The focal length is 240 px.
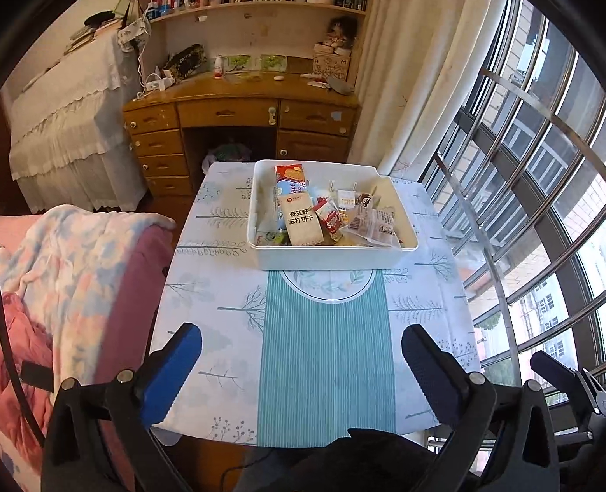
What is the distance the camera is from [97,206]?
3.900ft

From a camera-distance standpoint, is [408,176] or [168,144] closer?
[408,176]

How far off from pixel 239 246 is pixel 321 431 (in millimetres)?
377

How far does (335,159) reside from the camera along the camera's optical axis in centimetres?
113.0

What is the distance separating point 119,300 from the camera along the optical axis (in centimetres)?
50.3

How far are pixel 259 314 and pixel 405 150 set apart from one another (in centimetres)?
56.2

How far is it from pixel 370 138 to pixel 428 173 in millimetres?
340

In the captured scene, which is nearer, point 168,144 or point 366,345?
point 366,345

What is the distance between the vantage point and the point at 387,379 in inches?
13.70

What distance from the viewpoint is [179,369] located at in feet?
0.275

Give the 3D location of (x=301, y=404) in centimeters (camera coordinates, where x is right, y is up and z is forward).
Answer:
(-0.1, -24.5, 31.4)

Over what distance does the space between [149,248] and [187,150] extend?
718 millimetres

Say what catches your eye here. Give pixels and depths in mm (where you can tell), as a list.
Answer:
- white soda-cracker bag [303, 224]: 431 mm
- white rectangular bin [328, 255]: 410 mm
- barred window [534, 189]
- red-and-white packet [329, 216]: 455 mm
- teal striped runner [324, 360]: 361 mm
- wooden desk [239, 111]: 929 mm

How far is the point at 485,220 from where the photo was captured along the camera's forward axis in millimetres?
506

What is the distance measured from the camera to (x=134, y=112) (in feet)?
2.767

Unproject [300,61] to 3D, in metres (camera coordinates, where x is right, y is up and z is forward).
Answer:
(-0.009, 1.112, 1.122)

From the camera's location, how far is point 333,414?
307 millimetres

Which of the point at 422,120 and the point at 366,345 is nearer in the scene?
the point at 366,345
